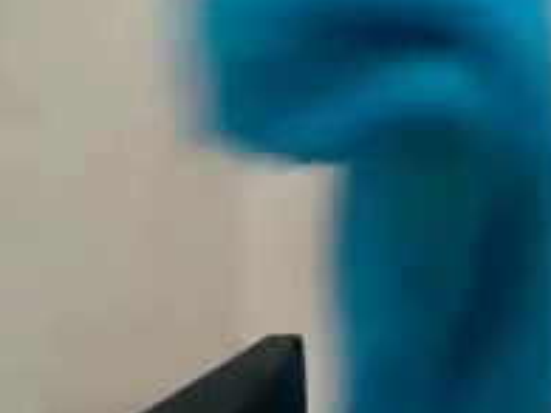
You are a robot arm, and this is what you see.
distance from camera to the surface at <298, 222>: 329 mm
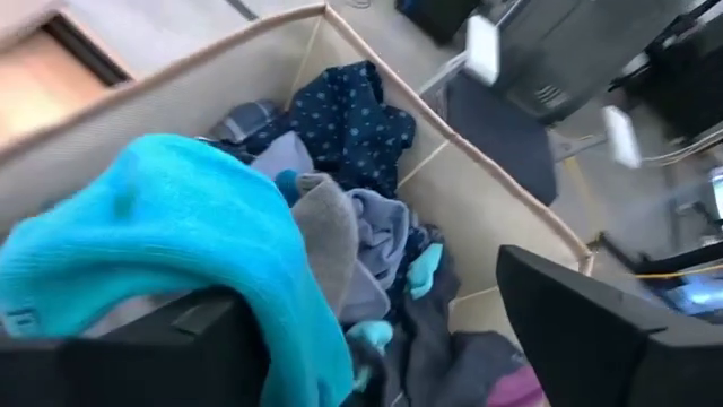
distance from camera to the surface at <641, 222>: 3009 mm
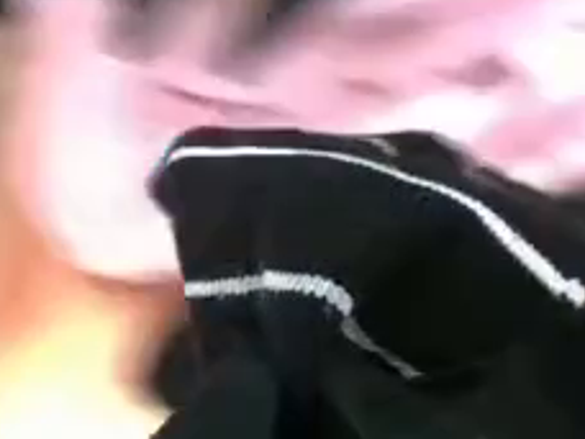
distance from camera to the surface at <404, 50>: 387 mm
